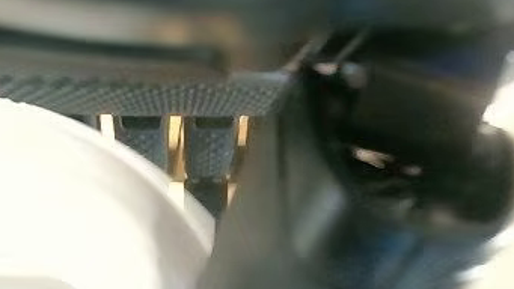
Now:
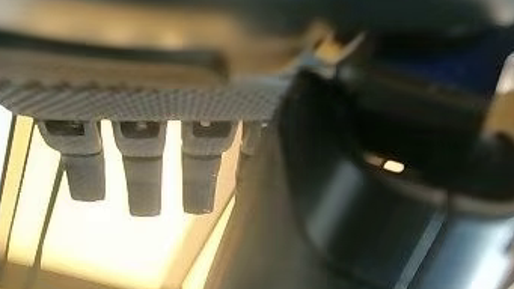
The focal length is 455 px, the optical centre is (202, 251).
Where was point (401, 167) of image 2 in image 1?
on the gripper
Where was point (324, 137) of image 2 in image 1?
on the gripper
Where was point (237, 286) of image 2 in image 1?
on the gripper
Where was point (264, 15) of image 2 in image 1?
on the gripper
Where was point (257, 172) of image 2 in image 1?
on the gripper
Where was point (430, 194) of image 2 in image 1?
on the gripper
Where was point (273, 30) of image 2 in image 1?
on the gripper
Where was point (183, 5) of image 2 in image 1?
on the gripper
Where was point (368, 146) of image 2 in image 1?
on the gripper
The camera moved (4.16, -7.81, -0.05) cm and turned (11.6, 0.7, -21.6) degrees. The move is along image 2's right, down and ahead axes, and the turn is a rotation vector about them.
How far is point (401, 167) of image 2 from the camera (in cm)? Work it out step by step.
In image 1: it moves with the camera, so can't triangulate
Depth ≈ 5.0 cm
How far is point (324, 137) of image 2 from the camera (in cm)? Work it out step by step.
In image 1: it moves with the camera, so can't triangulate
Depth ≈ 5.2 cm
